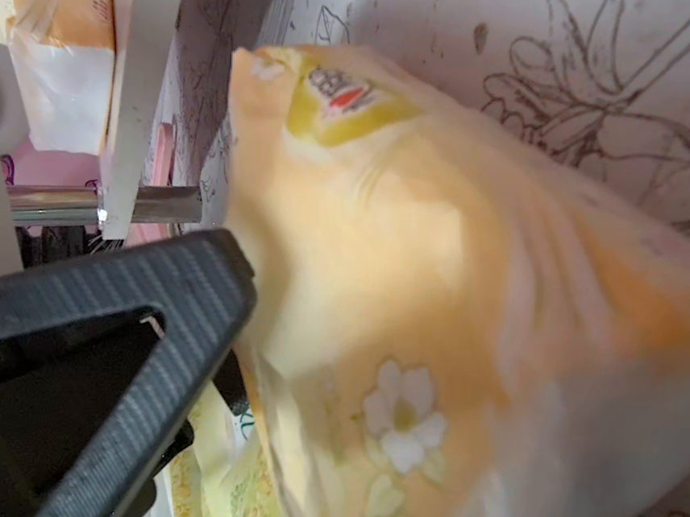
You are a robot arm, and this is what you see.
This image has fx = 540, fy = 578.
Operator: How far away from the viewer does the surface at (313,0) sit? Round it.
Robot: About 8 inches
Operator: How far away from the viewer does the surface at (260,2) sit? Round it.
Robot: About 10 inches
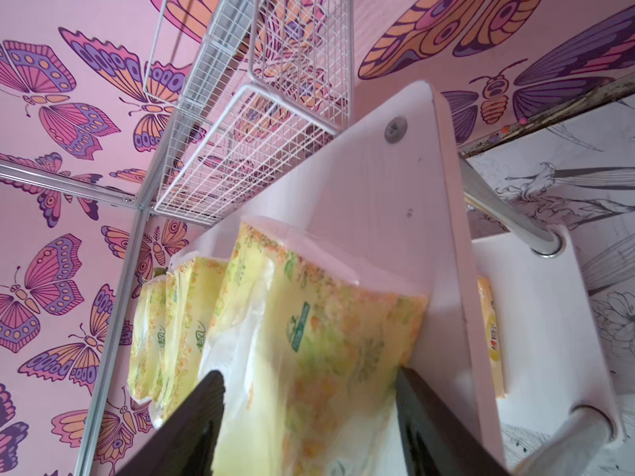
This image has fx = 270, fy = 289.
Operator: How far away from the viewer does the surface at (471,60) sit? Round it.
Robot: About 13 inches
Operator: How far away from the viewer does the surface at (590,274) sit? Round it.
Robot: About 13 inches
